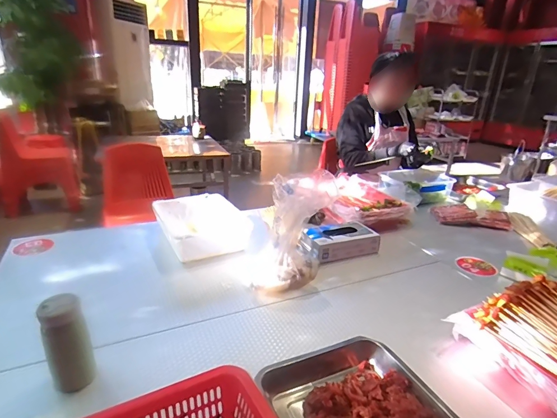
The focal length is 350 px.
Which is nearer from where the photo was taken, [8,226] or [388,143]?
[388,143]

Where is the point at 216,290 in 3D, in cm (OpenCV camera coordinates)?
(-15.5, 20.4, 87.3)

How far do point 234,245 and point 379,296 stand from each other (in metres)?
0.437

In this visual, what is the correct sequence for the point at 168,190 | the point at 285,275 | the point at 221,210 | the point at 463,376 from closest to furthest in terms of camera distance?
the point at 463,376 → the point at 285,275 → the point at 221,210 → the point at 168,190

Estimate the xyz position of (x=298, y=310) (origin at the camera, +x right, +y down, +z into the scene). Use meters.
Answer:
(0.047, 0.238, 0.817)

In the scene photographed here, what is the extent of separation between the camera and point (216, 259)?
3.360 ft

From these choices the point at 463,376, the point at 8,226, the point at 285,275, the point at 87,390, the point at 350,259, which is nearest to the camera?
the point at 87,390

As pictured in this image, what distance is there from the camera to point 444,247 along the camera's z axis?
119.2 cm

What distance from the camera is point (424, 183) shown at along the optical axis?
5.216 ft

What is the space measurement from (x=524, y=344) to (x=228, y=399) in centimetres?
55.8

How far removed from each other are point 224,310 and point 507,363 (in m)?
0.567

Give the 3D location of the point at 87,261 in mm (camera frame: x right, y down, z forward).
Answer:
(-534, 146, 974)

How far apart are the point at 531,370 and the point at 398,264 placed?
0.507 metres

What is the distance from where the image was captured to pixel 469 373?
0.657 metres

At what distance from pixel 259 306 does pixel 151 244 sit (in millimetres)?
433

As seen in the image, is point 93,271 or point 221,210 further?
point 221,210

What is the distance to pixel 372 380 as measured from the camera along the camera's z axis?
1.995 feet

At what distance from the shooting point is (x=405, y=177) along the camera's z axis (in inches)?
63.26

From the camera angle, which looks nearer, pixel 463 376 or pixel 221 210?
pixel 463 376

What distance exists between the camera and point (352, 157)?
172.0cm

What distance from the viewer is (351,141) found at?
5.686 ft

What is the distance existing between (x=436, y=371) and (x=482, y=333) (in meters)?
0.127

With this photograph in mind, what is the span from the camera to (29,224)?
216.0cm
